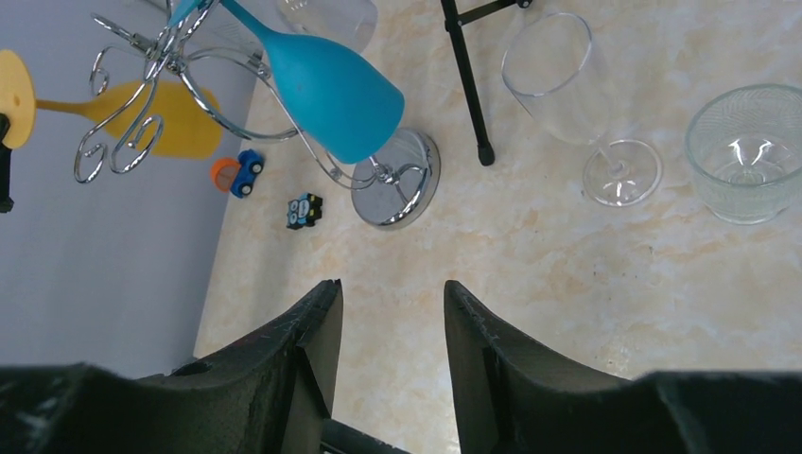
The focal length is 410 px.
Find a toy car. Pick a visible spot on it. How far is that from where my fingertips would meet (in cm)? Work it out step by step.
Where the fingertips would meet: at (390, 286), depth: about 14.9 cm
Toy car: at (235, 172), depth: about 79.6 cm
Forward = object depth - fingertip depth = 79.6 - 14.9 = 64.7 cm
Right of the fingertips: about -32.1 cm
Down from the fingertips: about -13.2 cm
Total distance = sqrt(forward^2 + right^2 + down^2) = sqrt(64.7^2 + (-32.1)^2 + (-13.2)^2) = 73.4 cm
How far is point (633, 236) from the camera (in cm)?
37.6
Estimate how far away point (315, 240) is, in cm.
66.2
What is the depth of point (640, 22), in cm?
41.7
